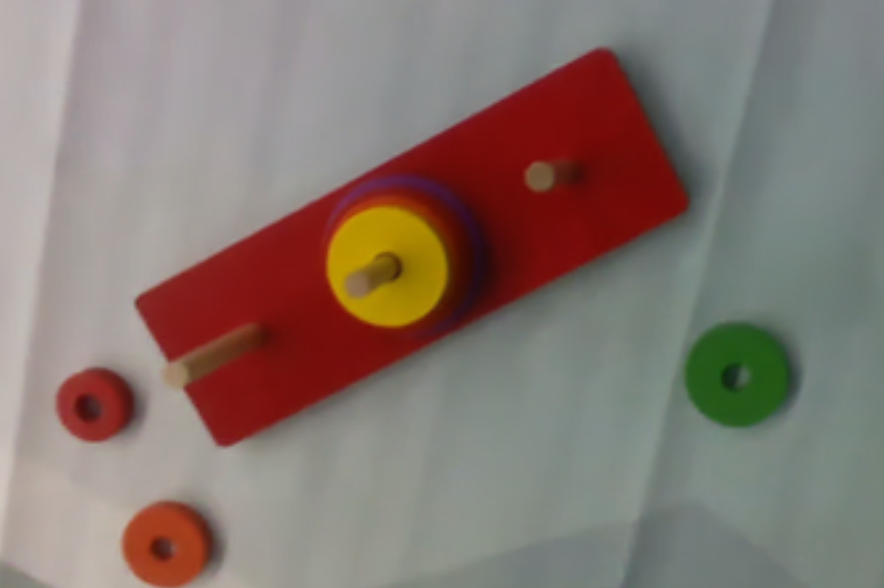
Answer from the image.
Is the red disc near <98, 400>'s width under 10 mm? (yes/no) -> No
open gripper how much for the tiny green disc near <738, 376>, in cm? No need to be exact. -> Around 3 cm
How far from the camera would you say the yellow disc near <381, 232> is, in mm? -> Around 353 mm
